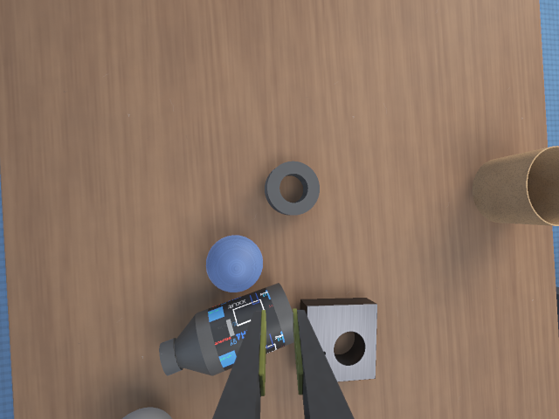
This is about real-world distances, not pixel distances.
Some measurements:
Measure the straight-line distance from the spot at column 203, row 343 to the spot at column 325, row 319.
Approx. 5.1 inches.
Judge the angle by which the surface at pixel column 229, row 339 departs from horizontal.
Approx. 13°.
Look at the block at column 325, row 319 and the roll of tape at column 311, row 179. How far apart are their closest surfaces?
Approx. 3.8 inches.
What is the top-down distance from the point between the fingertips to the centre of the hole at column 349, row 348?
Approx. 6.5 inches.
